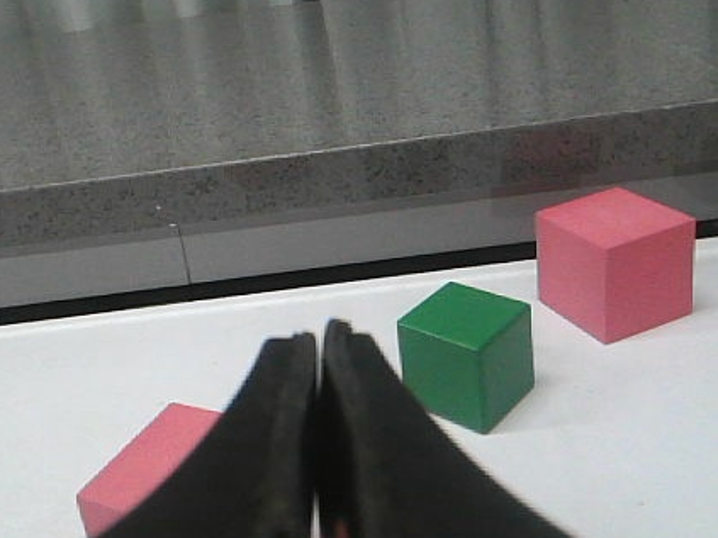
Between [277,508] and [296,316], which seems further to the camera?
[296,316]

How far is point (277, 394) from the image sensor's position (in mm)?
102

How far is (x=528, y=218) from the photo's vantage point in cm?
56.5

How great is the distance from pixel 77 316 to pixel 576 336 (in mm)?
327

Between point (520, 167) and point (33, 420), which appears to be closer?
point (33, 420)

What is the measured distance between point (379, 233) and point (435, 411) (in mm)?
165

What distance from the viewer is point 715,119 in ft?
1.733

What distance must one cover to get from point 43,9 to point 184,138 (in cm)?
66.3

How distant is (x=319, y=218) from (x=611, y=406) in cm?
22.0

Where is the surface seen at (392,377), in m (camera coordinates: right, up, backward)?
(0.004, -0.014, -0.108)

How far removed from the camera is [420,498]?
0.258ft

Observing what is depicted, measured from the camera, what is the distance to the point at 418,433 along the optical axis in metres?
0.092

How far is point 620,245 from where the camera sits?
0.450m

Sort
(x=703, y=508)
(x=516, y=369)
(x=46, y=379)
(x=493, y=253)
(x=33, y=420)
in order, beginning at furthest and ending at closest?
(x=493, y=253), (x=46, y=379), (x=33, y=420), (x=516, y=369), (x=703, y=508)

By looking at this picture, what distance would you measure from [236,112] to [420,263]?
7.30 inches

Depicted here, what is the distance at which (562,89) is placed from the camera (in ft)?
1.906

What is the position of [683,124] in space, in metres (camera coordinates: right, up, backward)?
(0.202, 0.091, -0.528)

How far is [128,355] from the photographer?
20.48 inches

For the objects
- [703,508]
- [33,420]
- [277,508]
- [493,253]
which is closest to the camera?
[277,508]

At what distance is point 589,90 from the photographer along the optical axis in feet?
1.866

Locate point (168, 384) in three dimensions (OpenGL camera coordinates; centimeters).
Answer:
(-11.1, -6.7, -48.8)

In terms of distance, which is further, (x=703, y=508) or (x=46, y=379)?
(x=46, y=379)

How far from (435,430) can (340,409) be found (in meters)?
0.013
